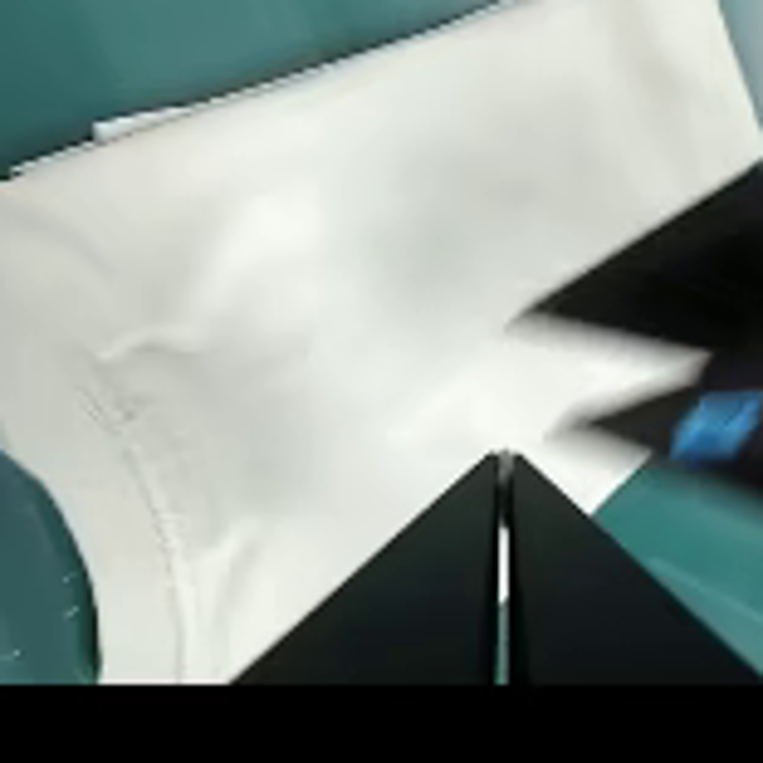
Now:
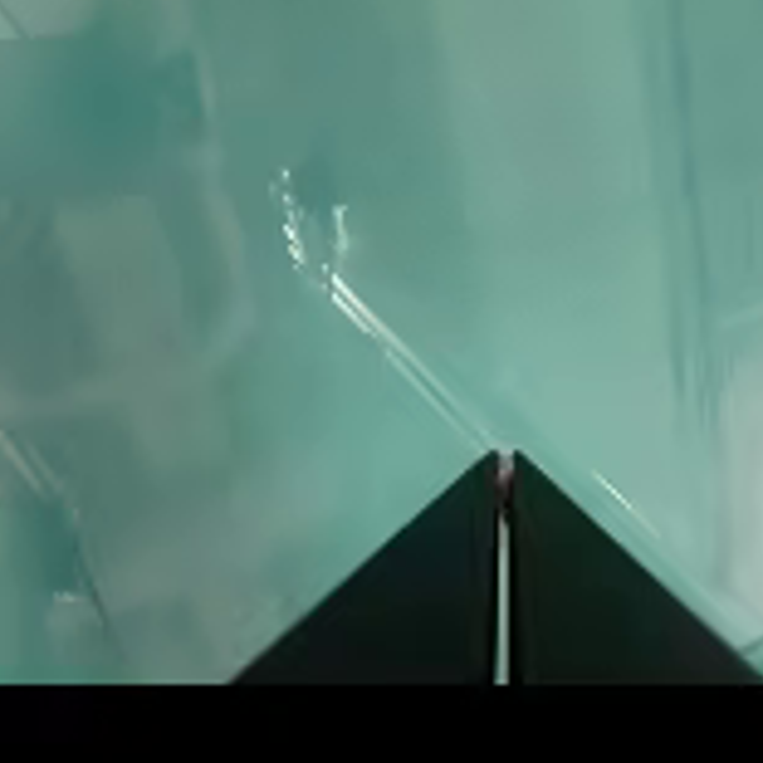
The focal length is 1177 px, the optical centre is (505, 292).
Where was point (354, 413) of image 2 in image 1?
out of view
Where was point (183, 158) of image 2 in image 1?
out of view
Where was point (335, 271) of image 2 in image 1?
out of view
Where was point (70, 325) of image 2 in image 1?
out of view
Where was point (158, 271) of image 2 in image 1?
out of view
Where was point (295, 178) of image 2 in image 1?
out of view
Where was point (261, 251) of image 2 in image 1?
out of view
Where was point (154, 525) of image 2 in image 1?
out of view
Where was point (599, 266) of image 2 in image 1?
out of view
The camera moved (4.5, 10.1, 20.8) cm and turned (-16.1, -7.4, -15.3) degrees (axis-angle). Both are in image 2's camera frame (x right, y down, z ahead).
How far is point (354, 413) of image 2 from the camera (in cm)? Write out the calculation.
Match in image 1: out of view, so can't triangulate
Depth: about 31.0 cm
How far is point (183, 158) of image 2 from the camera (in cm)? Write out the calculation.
Match in image 1: out of view, so can't triangulate
Depth: about 26.7 cm
